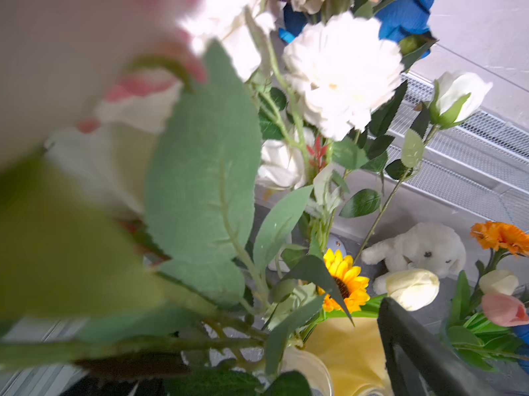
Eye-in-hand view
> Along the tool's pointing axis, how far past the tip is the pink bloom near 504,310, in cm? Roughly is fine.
about 11 centimetres
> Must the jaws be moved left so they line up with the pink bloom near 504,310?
no
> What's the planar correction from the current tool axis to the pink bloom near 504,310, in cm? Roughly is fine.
right 27 centimetres, down 15 centimetres
